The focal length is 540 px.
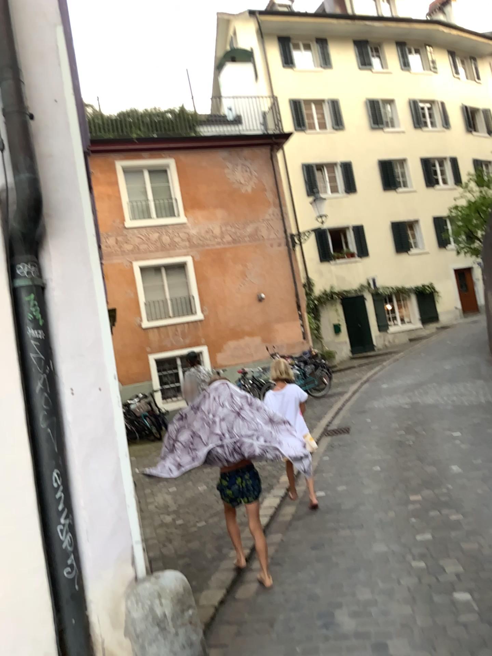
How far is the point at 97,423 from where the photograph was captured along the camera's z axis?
7.62ft

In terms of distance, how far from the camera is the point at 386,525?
3.87 metres

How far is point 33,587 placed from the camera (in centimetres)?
208

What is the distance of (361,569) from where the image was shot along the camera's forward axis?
3.27 m

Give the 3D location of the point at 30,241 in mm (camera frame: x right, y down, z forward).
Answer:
(-892, -352, 2244)

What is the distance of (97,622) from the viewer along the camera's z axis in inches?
86.3

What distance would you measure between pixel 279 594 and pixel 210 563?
26.8 inches

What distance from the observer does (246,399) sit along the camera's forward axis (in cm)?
342

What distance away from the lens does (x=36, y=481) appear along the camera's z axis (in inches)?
84.6

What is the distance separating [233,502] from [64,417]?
1421 millimetres

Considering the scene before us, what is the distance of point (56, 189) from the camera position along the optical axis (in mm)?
2365

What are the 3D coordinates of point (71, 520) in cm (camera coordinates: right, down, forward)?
(-71, 79, 222)

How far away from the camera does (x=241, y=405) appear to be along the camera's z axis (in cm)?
336

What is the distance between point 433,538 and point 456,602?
0.80m

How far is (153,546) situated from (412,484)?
2201 millimetres

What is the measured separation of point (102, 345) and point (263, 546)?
7.17 ft

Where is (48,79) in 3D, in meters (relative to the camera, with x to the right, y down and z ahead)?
(-0.88, -1.09, 2.41)

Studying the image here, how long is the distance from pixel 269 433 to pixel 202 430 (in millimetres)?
398
